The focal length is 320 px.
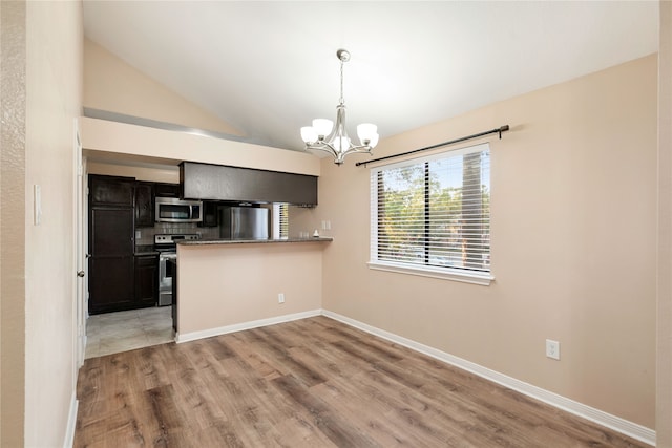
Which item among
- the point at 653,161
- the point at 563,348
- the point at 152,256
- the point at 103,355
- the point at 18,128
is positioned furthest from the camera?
the point at 152,256

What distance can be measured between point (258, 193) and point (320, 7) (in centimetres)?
242

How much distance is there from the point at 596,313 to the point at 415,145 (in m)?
2.11

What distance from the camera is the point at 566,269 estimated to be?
2.32 meters

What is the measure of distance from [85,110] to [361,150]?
342cm

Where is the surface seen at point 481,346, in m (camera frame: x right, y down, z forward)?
(1.28, 1.08, 2.83)

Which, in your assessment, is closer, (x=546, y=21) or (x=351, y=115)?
(x=546, y=21)

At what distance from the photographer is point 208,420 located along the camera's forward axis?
7.17ft

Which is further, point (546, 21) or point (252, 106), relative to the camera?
point (252, 106)

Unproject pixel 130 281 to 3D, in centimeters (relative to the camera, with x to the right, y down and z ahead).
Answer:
(-318, 90, 500)

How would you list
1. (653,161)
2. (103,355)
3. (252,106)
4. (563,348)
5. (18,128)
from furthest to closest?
1. (252,106)
2. (103,355)
3. (563,348)
4. (653,161)
5. (18,128)

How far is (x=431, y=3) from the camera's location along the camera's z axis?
2088 mm

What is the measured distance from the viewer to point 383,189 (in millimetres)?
3895

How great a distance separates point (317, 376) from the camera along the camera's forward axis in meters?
2.82

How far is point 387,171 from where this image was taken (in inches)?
151

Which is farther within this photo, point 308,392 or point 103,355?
point 103,355

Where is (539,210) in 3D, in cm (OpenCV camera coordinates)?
(156, -10, 247)

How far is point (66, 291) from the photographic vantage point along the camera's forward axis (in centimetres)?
196

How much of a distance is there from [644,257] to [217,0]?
3.48 m

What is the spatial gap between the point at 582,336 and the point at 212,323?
11.8 ft

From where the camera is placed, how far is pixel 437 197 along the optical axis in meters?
3.27

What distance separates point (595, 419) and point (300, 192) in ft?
12.4

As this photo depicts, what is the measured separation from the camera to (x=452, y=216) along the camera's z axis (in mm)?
3137
